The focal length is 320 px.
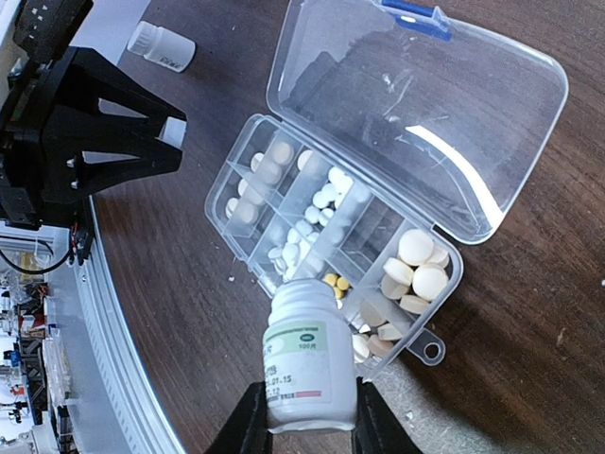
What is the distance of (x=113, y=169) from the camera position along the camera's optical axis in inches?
6.24

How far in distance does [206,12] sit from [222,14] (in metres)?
0.040

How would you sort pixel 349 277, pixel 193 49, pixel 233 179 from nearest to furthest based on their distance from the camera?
pixel 349 277
pixel 233 179
pixel 193 49

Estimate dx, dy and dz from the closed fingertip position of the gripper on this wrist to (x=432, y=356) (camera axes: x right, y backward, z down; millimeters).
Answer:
(45, -14, -6)

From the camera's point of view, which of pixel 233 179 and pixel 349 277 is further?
pixel 233 179

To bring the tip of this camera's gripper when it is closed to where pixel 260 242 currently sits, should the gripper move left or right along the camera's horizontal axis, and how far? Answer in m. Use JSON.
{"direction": "left", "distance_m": 0.026}

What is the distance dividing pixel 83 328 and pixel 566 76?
0.566 meters

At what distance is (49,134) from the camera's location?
0.108m

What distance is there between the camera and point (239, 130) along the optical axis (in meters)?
0.196

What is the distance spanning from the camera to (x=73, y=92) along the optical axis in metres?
0.138

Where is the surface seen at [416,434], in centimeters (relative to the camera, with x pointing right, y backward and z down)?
(4.5, -10.7, 8.6)

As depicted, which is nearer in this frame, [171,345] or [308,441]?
[308,441]

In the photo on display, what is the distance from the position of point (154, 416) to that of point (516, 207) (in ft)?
1.013

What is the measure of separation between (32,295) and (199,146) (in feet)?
2.995

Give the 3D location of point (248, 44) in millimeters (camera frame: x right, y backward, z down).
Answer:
(-43, -206, -131)

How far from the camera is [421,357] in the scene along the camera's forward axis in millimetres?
104

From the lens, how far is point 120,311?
290 millimetres

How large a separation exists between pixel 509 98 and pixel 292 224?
11.3cm

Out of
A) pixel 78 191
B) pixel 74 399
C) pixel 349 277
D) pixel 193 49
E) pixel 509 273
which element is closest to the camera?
pixel 509 273

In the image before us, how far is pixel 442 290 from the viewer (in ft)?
0.327

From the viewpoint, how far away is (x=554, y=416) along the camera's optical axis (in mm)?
76

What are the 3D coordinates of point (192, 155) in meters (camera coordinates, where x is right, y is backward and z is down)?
(-0.087, -0.228, -0.052)

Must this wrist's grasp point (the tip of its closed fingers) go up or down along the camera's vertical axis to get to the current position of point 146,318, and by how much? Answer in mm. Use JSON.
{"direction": "down", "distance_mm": 27}

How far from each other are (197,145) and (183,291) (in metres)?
0.108

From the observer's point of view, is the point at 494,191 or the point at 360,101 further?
the point at 360,101

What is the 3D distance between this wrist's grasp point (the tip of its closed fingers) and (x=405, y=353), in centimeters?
4.5

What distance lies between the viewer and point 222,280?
18.8 centimetres
